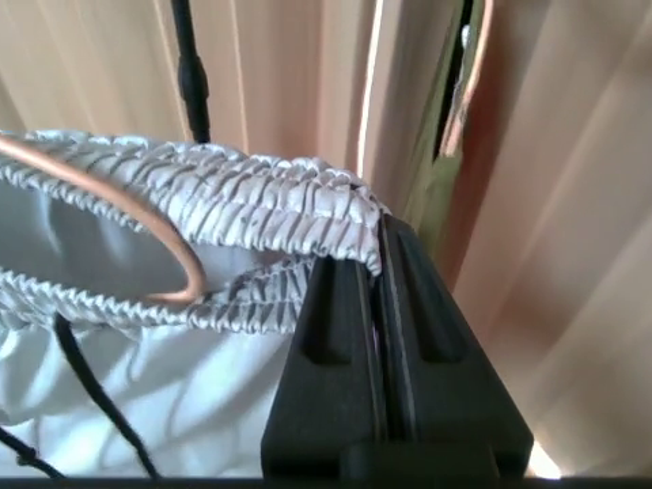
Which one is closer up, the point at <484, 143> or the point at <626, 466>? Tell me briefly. The nearer one is the point at <484, 143>.
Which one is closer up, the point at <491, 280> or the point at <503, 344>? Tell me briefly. The nearer one is the point at <491, 280>.
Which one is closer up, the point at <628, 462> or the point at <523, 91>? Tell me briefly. The nearer one is the point at <523, 91>.
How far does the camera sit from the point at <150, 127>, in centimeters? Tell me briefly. 91.6cm from the camera.
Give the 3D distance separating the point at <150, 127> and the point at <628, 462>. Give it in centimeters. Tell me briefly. 111.5cm
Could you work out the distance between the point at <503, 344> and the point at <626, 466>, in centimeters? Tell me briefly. About 31.5cm apart.
